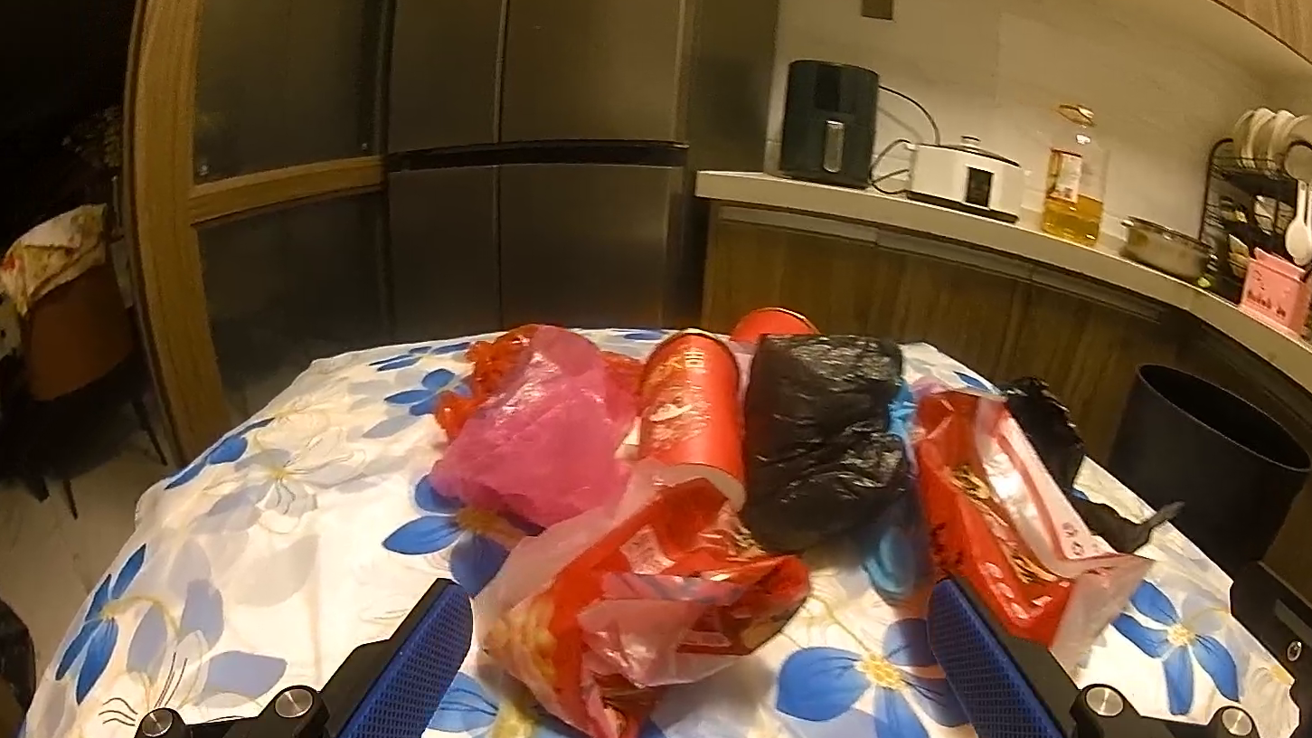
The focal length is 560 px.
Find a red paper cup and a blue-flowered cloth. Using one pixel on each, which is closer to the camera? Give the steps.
Red paper cup: at (691, 410), depth ≈ 26.5 cm
Blue-flowered cloth: at (248, 491), depth ≈ 23.9 cm
Compare the depths: 23.9 < 26.5
Answer: blue-flowered cloth
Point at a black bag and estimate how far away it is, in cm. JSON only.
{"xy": [817, 437], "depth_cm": 25.8}
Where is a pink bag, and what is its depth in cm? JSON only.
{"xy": [537, 437], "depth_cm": 18.9}
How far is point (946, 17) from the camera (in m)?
1.07
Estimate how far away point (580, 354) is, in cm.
24.3
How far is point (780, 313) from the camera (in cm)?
45.3
